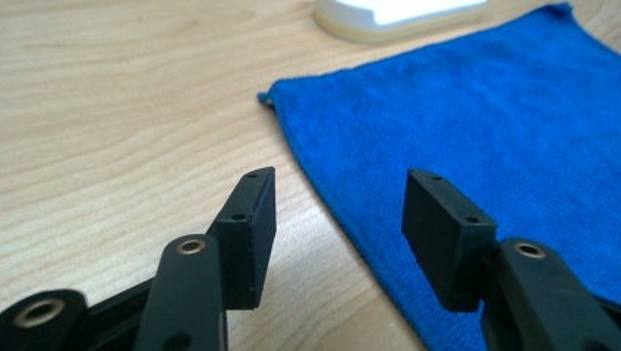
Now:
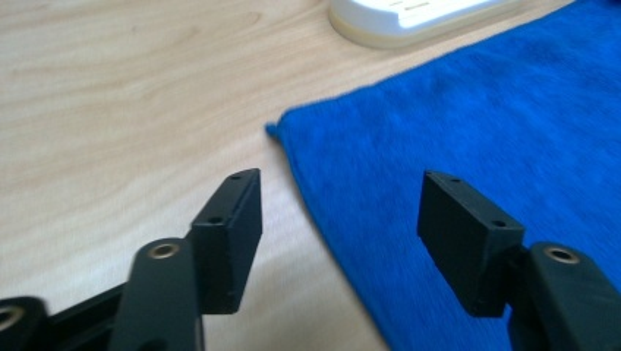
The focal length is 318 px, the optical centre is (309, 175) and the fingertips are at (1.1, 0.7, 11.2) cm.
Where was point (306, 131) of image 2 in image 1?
[294, 98]
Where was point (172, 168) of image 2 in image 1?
[172, 124]
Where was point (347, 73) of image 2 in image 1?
[330, 60]
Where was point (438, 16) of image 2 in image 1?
[410, 17]
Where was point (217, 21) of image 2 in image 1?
[215, 16]
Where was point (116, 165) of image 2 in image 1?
[121, 121]
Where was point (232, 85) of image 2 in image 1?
[228, 64]
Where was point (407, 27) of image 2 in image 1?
[383, 24]
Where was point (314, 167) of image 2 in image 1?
[301, 126]
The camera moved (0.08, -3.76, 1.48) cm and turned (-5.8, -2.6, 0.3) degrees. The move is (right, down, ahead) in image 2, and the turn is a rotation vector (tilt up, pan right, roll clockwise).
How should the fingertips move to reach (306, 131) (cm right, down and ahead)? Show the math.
Match in image 1: (294, 98)
Lens distortion: small
Without the rotation = (294, 98) rotated by (5.8, 2.6, -0.3) degrees = (308, 63)
Disparity in y = 63 − 131 = -68 px
Pixels from centre = 63 − 175 = -112 px
Depth = (focal length × move down − pixels from centre × move ahead) ÷ disparity = (318 × (-3.76) − (-112) × 1.48) ÷ (-68) = (-1195.68 − (-165.76)) ÷ (-68) = -1029.92 ÷ (-68) = 15.1 cm
Right of the camera = (x − centre x) × depth ÷ focal length = (306 − 309) × 15.1 ÷ 318 = -0.1 cm
Down from the camera = (y − centre y) × depth ÷ focal length = (131 − 175) × 15.1 ÷ 318 = -2.1 cm
Offset = (right, down, depth) − fingertips = (-0.1, -2.1, 15.1) − (1.1, 0.7, 11.2) = (-1.2, -2.8, 3.9) cm
Between the fingers? no
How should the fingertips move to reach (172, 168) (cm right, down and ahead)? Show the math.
Match in image 1: (172, 124)
Lens distortion: small
Without the rotation = (172, 124) rotated by (5.8, 2.6, -0.3) degrees = (186, 92)
Disparity in y = 92 − 168 = -76 px
Pixels from centre = 92 − 175 = -83 px
Depth = (focal length × move down − pixels from centre × move ahead) ÷ disparity = (318 × (-3.76) − (-83) × 1.48) ÷ (-76) = (-1195.68 − (-122.84)) ÷ (-76) = -1072.84 ÷ (-76) = 14.1 cm
Right of the camera = (x − centre x) × depth ÷ focal length = (172 − 309) × 14.1 ÷ 318 = -6.1 cm
Down from the camera = (y − centre y) × depth ÷ focal length = (168 − 175) × 14.1 ÷ 318 = -0.3 cm
Offset = (right, down, depth) − fingertips = (-6.1, -0.3, 14.1) − (1.1, 0.7, 11.2) = (-7.2, -1.0, 2.9) cm
Between the fingers? no
